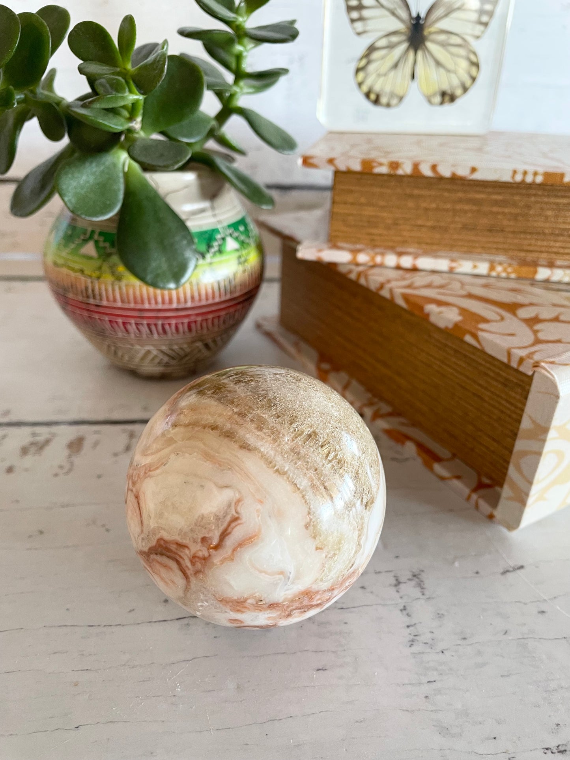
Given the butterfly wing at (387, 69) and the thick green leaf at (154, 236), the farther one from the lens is the butterfly wing.
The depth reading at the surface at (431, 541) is 298 mm.
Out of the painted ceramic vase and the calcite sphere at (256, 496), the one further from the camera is the painted ceramic vase.
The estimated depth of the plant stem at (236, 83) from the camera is 336 mm.
